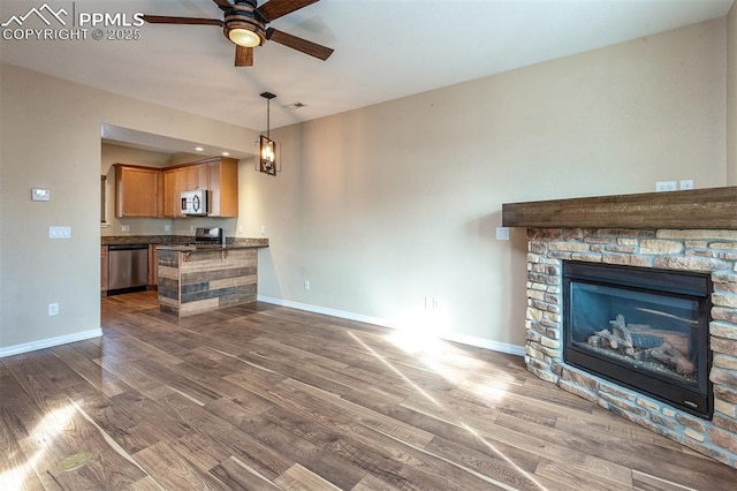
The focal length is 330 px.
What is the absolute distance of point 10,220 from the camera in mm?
3172

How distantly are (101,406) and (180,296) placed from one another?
7.73 ft

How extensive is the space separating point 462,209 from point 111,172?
667cm

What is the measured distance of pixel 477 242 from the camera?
341cm

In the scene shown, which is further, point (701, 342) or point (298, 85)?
point (298, 85)

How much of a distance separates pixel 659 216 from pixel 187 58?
377 centimetres

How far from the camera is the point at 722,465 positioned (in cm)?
173

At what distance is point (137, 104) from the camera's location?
3.95 m

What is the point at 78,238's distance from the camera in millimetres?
3594

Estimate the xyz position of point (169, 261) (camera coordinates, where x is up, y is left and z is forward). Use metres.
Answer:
(-0.21, 2.72, 4.57)

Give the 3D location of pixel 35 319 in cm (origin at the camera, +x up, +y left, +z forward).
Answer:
(-74, 332, 333)

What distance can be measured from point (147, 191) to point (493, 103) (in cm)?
647

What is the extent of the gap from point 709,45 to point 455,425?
320 cm

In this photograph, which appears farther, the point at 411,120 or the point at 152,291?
the point at 152,291

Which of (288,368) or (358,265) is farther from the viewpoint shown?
(358,265)

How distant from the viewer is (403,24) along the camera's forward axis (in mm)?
2523

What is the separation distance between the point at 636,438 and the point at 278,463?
2.03 metres

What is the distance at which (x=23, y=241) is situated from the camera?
325 centimetres

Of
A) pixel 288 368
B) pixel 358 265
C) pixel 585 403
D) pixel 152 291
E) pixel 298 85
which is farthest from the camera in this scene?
pixel 152 291

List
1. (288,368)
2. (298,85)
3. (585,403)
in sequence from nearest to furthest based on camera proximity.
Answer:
(585,403) → (288,368) → (298,85)

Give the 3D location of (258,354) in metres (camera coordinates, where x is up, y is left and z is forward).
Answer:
(-1.03, 1.04, 3.17)

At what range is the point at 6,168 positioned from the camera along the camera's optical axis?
3.13 metres

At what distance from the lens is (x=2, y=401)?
228 cm
